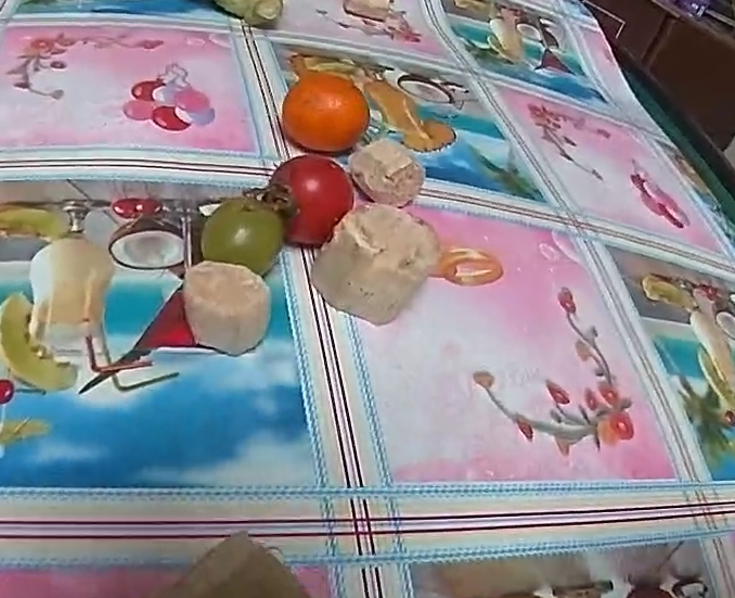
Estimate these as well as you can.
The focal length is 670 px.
From this vantage point, how far off is the surface at [347, 351]? -> 8.2 inches
closest to cam between the surface at [565, 377] and the surface at [398, 17]? -> the surface at [565, 377]
What distance separates the surface at [31, 238] from the camera? -> 7.9 inches
